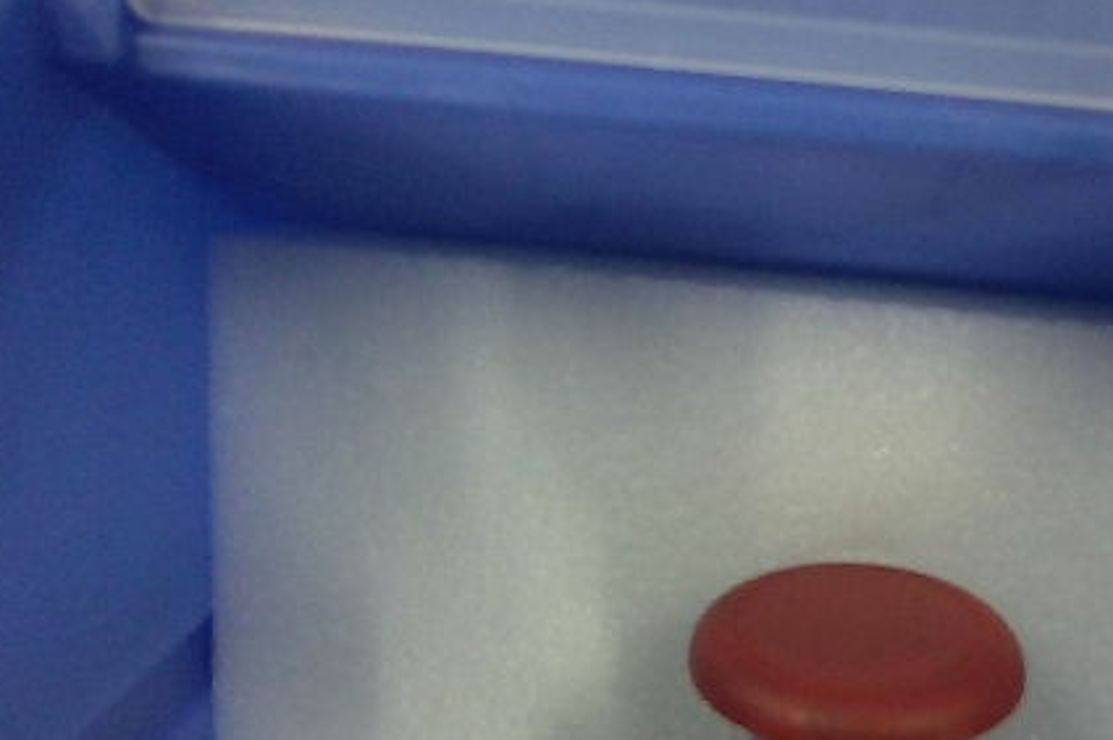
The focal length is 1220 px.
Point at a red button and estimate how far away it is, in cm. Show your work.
Location: (854, 665)
Edge pixels: (691, 669), (1022, 669)
Apparent span = 1022 − 691 = 331 px
Real span ≈ 4.0 cm
Depth = focal length × real span ÷ apparent span = 1220 × 4.0 ÷ 331 = 14.7 cm
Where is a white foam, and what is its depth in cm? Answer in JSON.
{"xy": [497, 473], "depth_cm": 16.2}
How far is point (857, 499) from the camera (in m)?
0.16
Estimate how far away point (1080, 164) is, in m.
0.12
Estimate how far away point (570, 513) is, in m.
0.16
